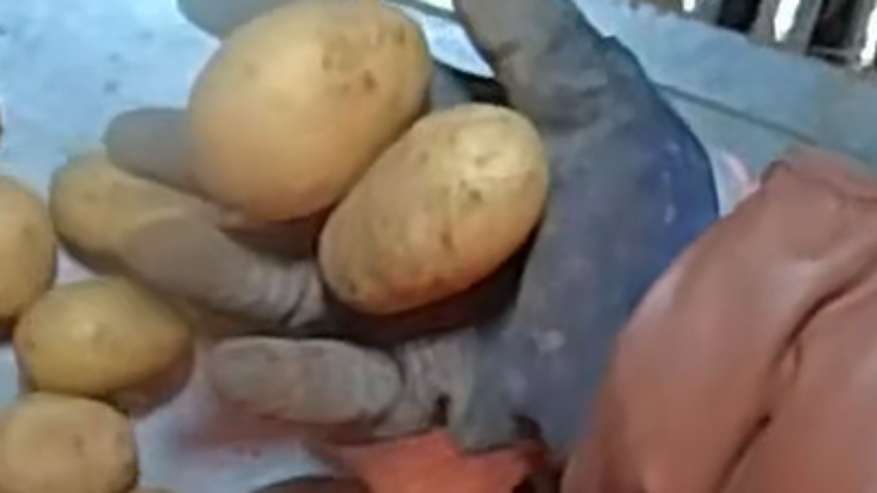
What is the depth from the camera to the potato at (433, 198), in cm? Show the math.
Edge pixels: (528, 121), (343, 307)
True span parallel to the image plane ~ 6.1 cm
Span in the image = sqrt((528 - 343)**2 + (307 - 121)**2) = 262 px
Focal length ~ 1690 px
Distance = focal length * true span / span in the image = 1690 * 6.1 / 262 = 39.3 cm
